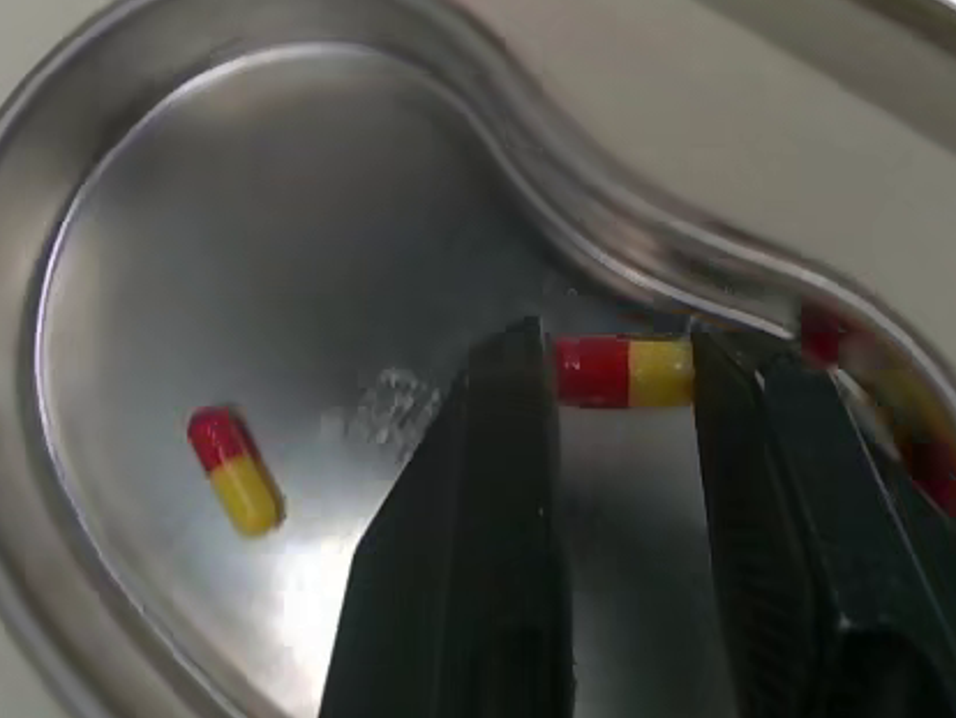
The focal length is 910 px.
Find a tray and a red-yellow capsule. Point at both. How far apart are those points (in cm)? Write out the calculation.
Tray: pixel (278, 183), depth ≈ 16.7 cm
Red-yellow capsule: pixel (248, 495), depth ≈ 15.1 cm
Gap in the image plane ≈ 5.3 cm
Depth gap = 16.7 − 15.1 = 1.6 cm
Total distance = √(gap in the image plane² + depth gap²) = √(5.3² + 1.6²) = 5.5 cm
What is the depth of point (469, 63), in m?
0.15
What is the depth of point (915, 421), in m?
0.14
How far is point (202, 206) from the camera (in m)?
0.17
